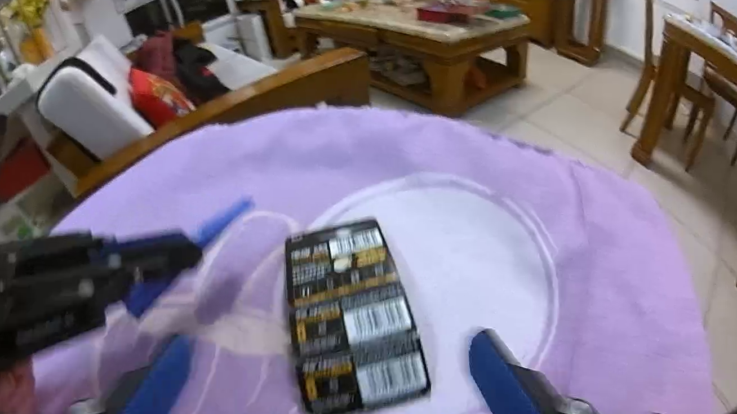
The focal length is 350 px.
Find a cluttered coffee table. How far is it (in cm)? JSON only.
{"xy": [437, 30], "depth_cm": 129.1}
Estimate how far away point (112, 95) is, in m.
0.753
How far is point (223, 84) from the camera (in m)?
1.292
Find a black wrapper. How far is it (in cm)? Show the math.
Pixel: (355, 314)
Edge pixels: (289, 331), (410, 305)
Apparent size = sqrt((410 - 289)^2 + (331 - 305)^2) = 124 px
True size: about 6.3 cm
Depth = focal length * true size / apparent size = 350 * 6.3 / 124 = 17.8 cm
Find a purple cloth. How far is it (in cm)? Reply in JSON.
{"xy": [606, 289], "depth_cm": 14.9}
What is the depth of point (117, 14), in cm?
219.4
